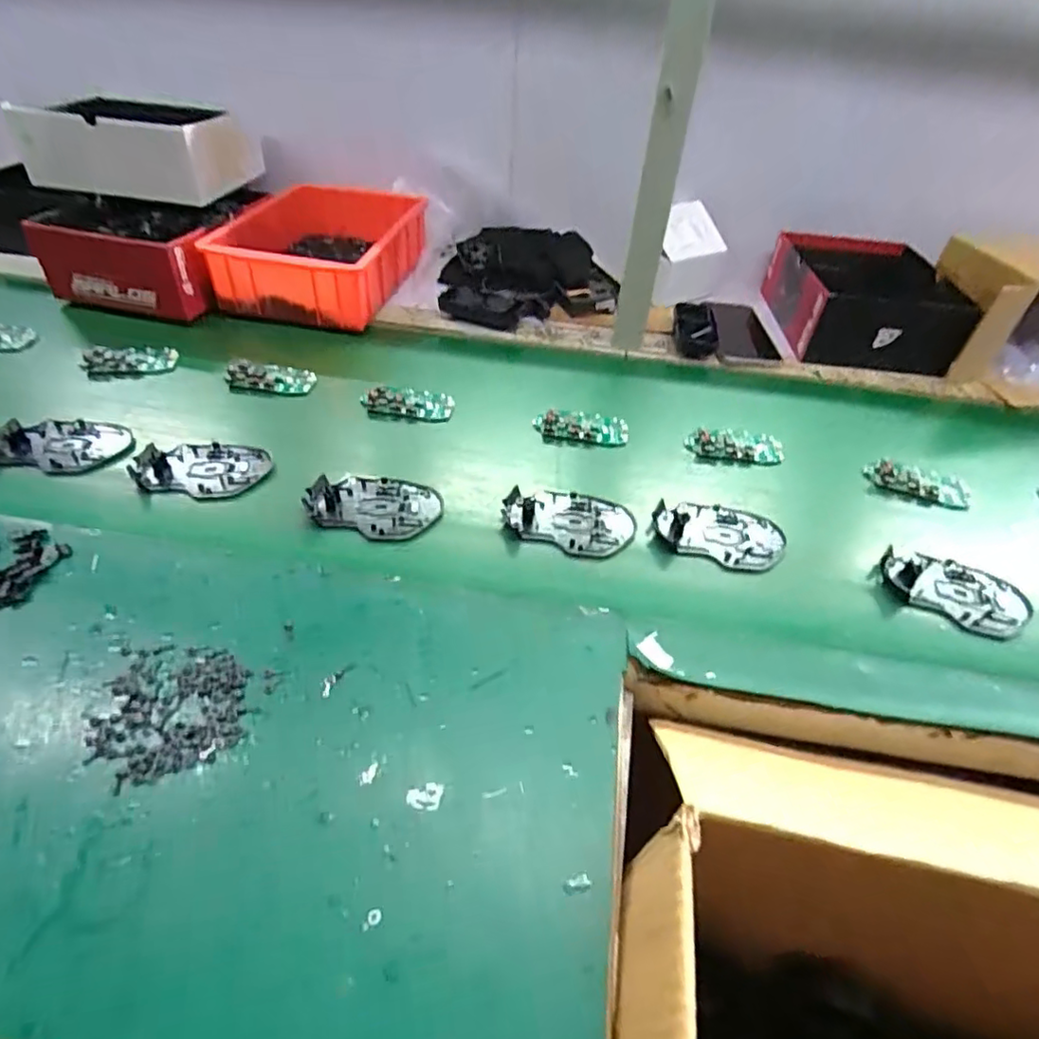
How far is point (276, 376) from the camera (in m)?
0.665
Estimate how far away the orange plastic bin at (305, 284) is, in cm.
81.4
